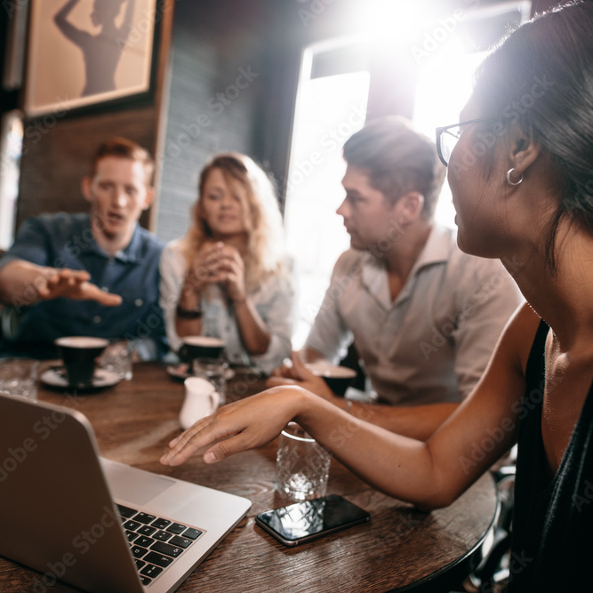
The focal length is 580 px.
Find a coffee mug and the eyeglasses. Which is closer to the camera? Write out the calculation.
Coffee mug: pixel (80, 357), depth ≈ 100.1 cm
Eyeglasses: pixel (452, 138), depth ≈ 69.7 cm
Comparison: 69.7 < 100.1
Closer to the camera: eyeglasses
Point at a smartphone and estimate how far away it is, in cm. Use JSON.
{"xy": [311, 519], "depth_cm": 63.0}
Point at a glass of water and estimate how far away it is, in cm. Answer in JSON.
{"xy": [300, 464], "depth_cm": 70.2}
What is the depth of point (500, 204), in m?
0.628
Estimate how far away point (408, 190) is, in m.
1.292
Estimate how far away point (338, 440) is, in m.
0.705
